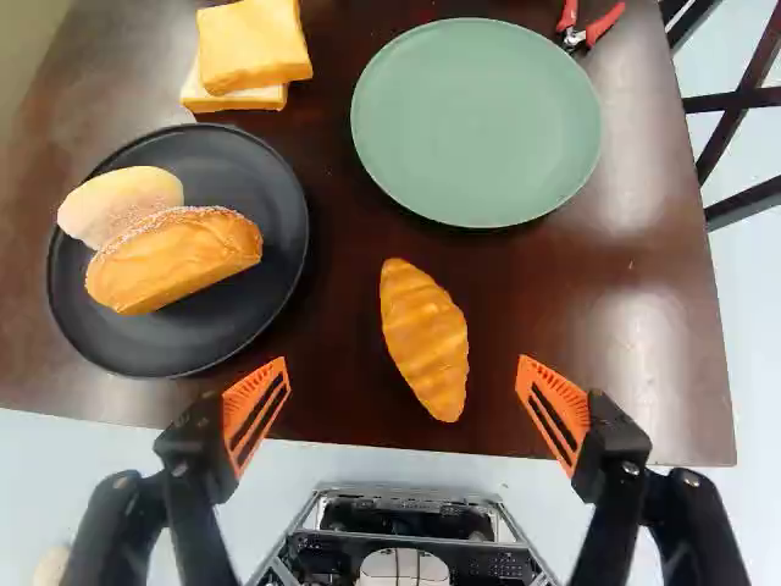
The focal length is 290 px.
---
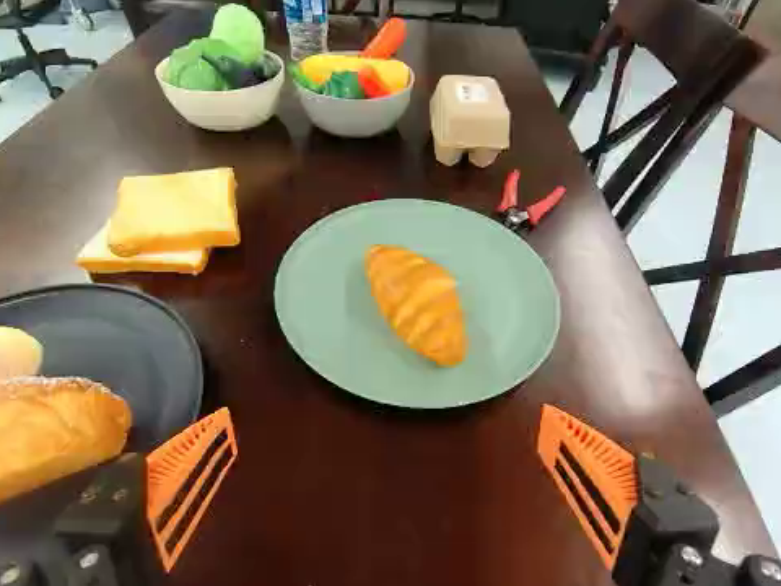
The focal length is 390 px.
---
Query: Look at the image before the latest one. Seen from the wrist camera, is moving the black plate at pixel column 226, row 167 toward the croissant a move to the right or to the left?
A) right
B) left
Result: A
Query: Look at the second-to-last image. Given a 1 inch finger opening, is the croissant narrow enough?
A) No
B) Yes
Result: A
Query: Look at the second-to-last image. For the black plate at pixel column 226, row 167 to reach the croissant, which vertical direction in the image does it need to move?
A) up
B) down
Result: B
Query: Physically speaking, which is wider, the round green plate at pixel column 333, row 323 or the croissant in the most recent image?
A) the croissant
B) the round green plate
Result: B
